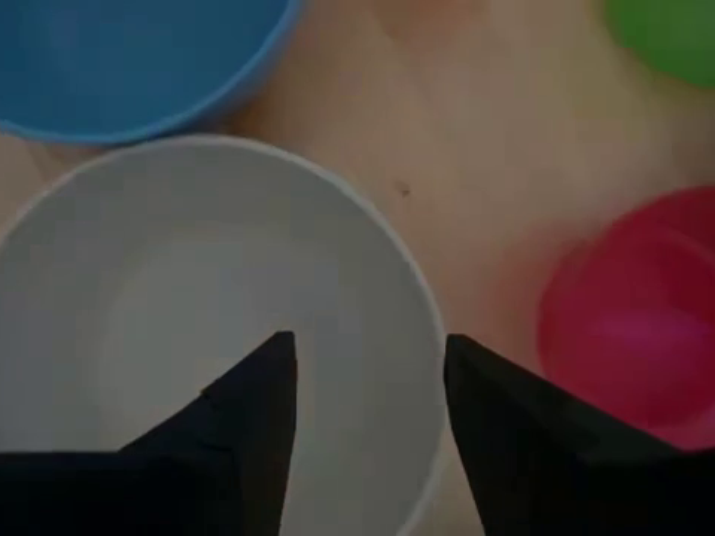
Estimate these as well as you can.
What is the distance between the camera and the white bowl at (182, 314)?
8.7 in
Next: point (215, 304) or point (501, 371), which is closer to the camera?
point (501, 371)
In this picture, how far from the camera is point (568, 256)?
9.1 in
